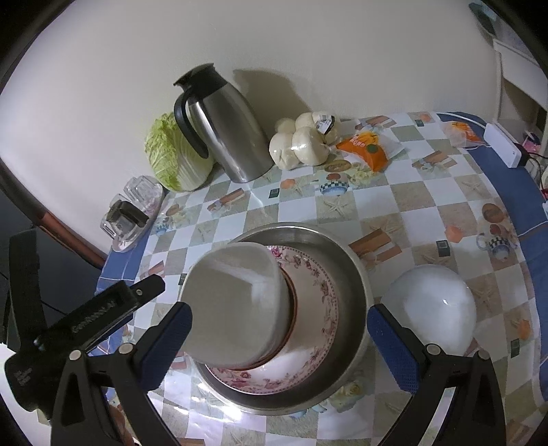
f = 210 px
### How much larger is the depth of point (250, 141) than that of point (402, 403)? Round it.
approximately 9 inches

### How much larger is the depth of point (208, 221) than that of point (308, 360)? Round it.
approximately 9 inches

### How much larger is the depth of point (115, 225) than that of point (242, 406)? Round it.
approximately 13 inches

### If you measured straight from point (242, 406) to point (308, 360) with a ruler, what would you get? Round it.
approximately 3 inches

### I'd like to know the distance between point (208, 221) and point (115, 225). Round it.
approximately 13 inches

### Estimate the distance from the camera to point (177, 258). Round it.
approximately 16 inches

